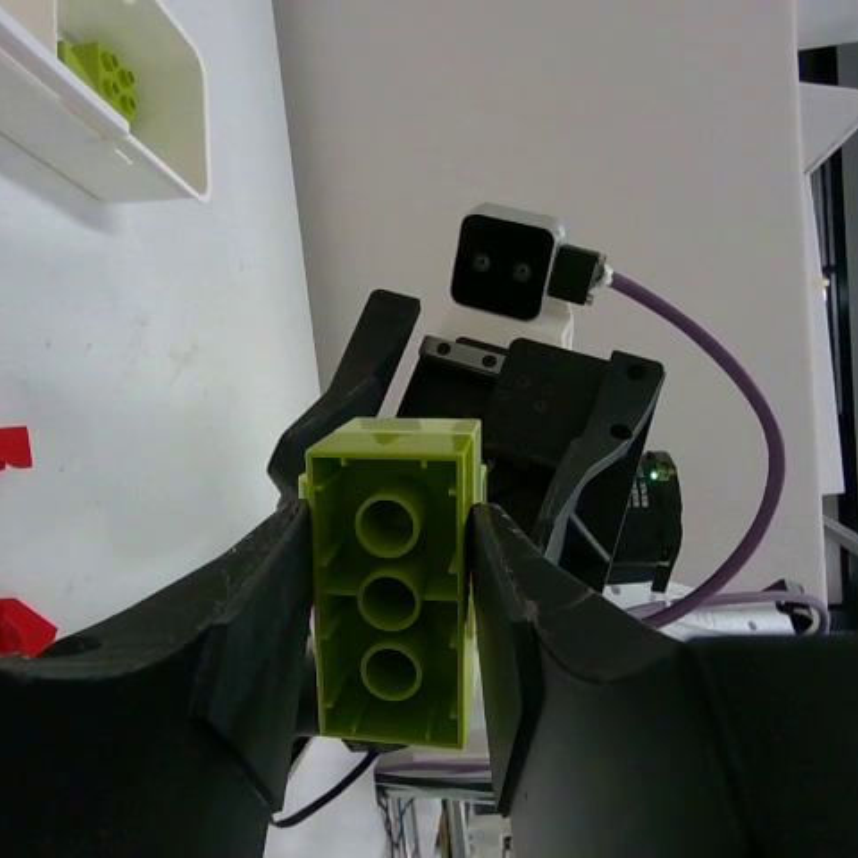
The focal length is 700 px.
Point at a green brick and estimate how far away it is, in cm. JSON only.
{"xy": [394, 483], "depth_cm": 13.9}
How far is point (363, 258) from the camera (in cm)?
79.8
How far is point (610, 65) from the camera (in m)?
0.739
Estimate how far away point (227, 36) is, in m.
0.611
